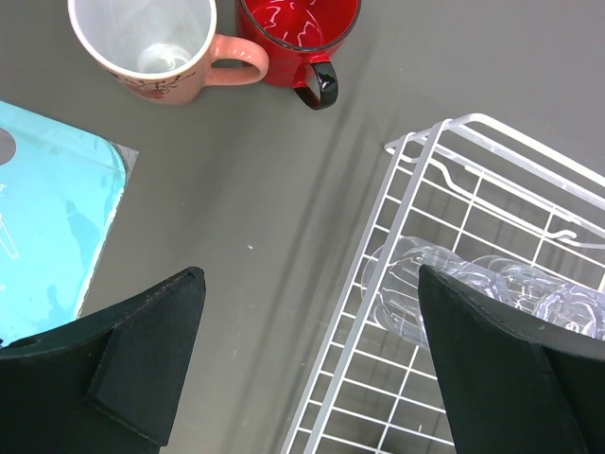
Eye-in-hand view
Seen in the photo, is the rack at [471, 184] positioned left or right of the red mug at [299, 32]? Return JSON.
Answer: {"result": "right"}
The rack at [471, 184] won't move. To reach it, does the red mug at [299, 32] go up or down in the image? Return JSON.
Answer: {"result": "down"}
